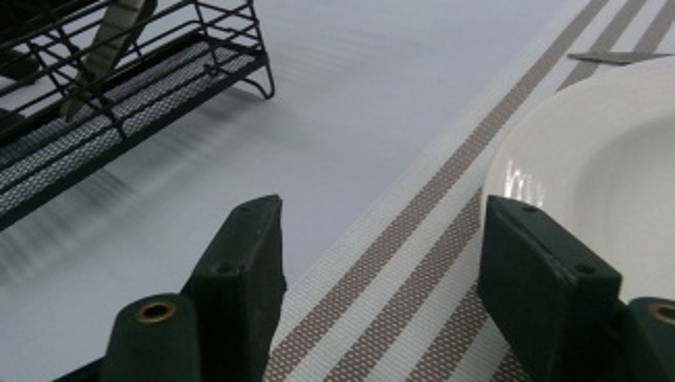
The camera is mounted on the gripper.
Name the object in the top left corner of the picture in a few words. A black wire rack
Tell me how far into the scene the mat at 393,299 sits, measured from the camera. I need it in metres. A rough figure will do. 0.17
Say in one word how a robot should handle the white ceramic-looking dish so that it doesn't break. Gently
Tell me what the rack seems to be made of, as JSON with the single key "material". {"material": "metal"}
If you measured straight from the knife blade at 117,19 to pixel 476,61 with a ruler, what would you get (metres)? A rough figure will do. 0.22
